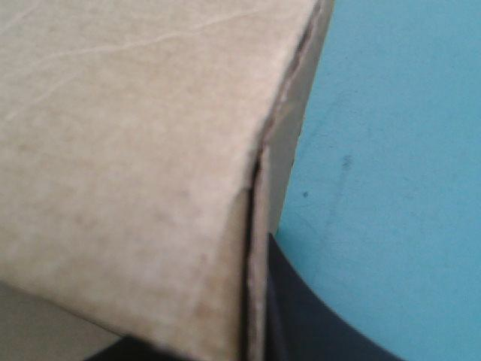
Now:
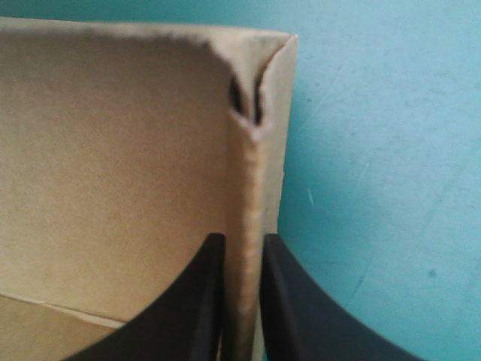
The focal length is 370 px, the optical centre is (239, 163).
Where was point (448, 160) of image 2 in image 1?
[313, 116]
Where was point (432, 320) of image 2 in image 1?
[307, 232]
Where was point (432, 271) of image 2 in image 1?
[305, 193]
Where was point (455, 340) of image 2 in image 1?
[326, 248]
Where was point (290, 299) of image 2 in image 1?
on the gripper
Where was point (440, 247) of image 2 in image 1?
[311, 175]
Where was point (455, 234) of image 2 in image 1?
[320, 165]
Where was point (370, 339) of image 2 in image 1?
on the gripper
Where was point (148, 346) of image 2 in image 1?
on the gripper
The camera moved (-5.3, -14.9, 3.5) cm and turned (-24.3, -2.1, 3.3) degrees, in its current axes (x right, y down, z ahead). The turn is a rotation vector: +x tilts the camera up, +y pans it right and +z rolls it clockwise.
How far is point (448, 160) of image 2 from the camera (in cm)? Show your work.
In image 1: (313, 116)
Lens distortion: small
Corrected for the turn = (313, 116) rotated by (24.3, 2.1, -3.3) degrees = (333, -71)
Shift in y = -71 - 160 = -231 px
Pixels from centre = -71 - 163 = -234 px
Depth = (focal length * move down - pixels from centre * move ahead) / shift = (370 * (-14.9) - (-234) * 3.5) / (-231) = (-5513 - (-819)) / (-231) = -4694 / (-231) = 20.3 cm
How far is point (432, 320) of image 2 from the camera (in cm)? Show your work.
In image 1: (307, 232)
Lens distortion: small
Corrected for the turn = (307, 232) rotated by (24.3, 2.1, -3.3) degrees = (322, 68)
Shift in y = 68 - 320 = -252 px
Pixels from centre = 68 - 163 = -95 px
Depth = (focal length * move down - pixels from centre * move ahead) / shift = (370 * (-14.9) - (-95) * 3.5) / (-252) = (-5513 - (-332.5)) / (-252) = -5180.5 / (-252) = 20.6 cm
